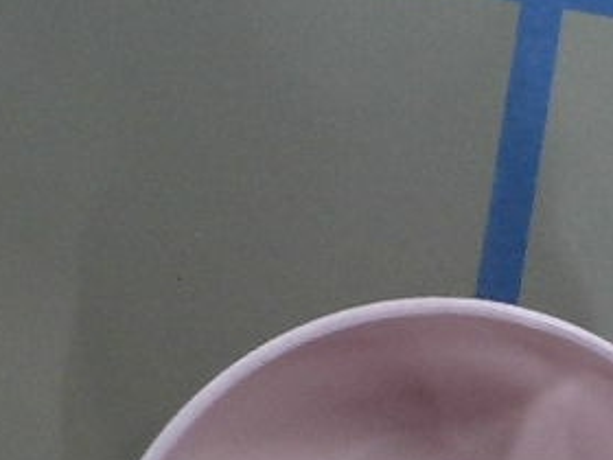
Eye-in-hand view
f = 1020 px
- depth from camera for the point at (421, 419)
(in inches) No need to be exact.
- It's about 9 in away.
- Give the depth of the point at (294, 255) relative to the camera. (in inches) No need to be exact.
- The point at (294, 255) sits about 9 in away.
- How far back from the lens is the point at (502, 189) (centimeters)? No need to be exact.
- The point at (502, 189) sits about 23 cm away.
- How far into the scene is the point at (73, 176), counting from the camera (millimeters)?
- That's 237 mm.
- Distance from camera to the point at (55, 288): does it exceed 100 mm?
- yes
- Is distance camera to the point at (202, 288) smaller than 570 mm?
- yes
